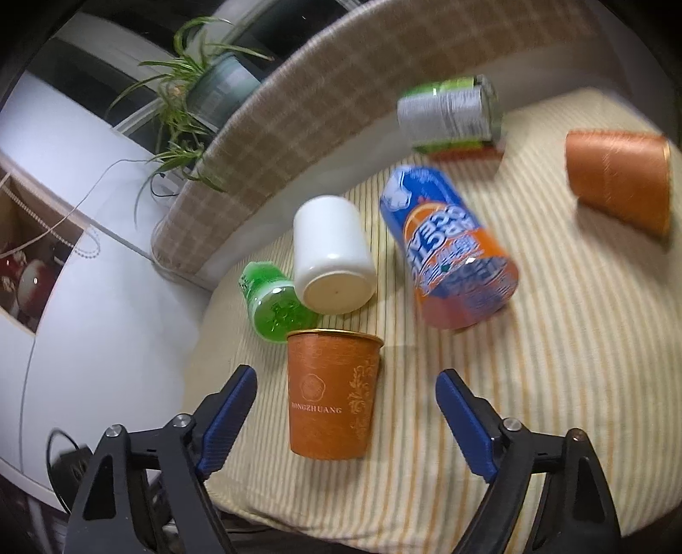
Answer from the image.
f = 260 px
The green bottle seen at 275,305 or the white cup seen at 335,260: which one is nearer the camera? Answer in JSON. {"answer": "white cup"}
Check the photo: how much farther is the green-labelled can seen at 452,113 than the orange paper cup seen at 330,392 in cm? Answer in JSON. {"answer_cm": 2.7}
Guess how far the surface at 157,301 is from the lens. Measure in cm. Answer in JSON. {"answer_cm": 51.5}
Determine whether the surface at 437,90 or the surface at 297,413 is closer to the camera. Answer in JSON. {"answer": "surface at 297,413"}
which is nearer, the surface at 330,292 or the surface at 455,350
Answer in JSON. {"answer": "surface at 455,350"}
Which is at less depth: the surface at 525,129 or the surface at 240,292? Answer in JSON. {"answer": "surface at 525,129"}
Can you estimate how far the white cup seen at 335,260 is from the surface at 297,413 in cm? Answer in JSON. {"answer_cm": 11.4}
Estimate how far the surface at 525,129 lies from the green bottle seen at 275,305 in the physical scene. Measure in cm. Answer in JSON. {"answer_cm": 33.3}
